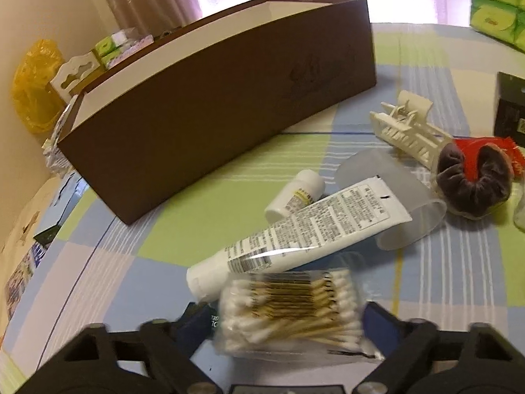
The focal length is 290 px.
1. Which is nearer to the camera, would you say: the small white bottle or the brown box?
the small white bottle
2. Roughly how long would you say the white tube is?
roughly 14.0 cm
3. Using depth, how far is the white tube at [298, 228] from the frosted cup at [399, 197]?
roughly 6.5 cm
